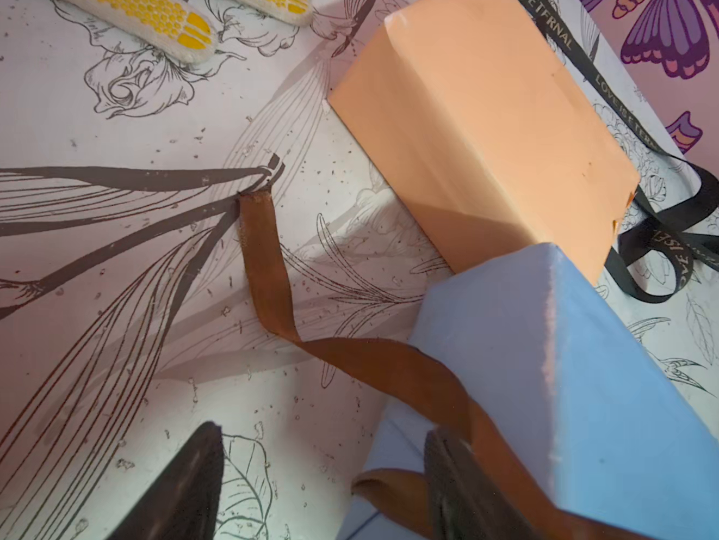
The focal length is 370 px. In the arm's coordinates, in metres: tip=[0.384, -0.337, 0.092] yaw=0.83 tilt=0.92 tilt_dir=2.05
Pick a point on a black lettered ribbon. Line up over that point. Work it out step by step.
Black lettered ribbon: at (669, 232)
Going straight down, the gripper lands at: (253, 421)
Gap right in the image ≈ 0.360 m
Gap up in the image ≈ 0.134 m
Image right, in the arm's axes = (cos(yaw), sin(yaw)) = (cos(0.83), sin(0.83)) = (0.675, 0.738)
Image up, in the arm's axes = (-sin(yaw), cos(yaw)) = (-0.738, 0.675)
Move = gap right × image right + gap up × image up = 0.360 × (0.675, 0.738) + 0.134 × (-0.738, 0.675) = (0.144, 0.356) m
New position = tip + move = (0.384, -0.337) + (0.144, 0.356) = (0.528, 0.019) m
Length of the move = √(0.144² + 0.356²) = 0.384 m
Lined up already (within 0.02 m)? 0.384 ≥ 0.02, so no
